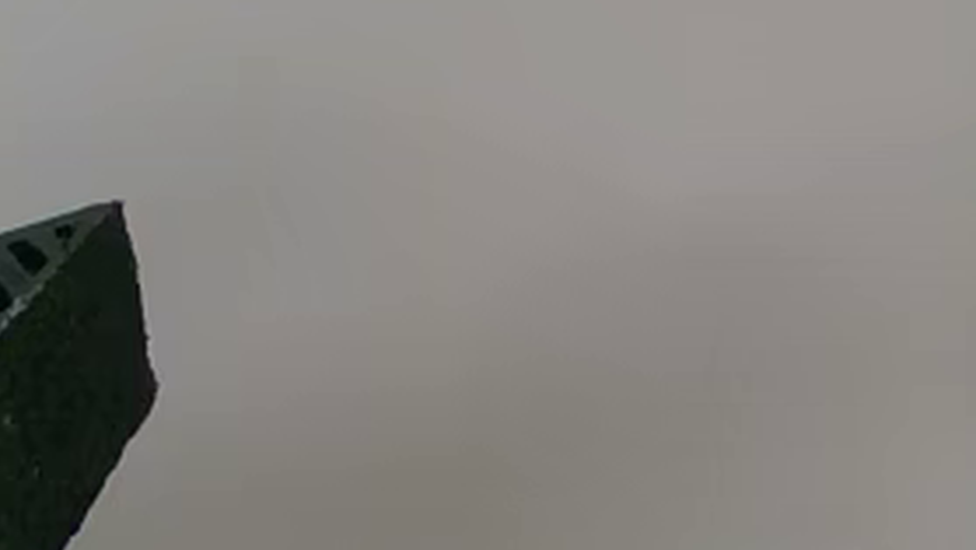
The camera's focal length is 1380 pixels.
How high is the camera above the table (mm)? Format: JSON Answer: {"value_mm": 256}
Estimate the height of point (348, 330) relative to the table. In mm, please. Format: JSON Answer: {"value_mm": 0}
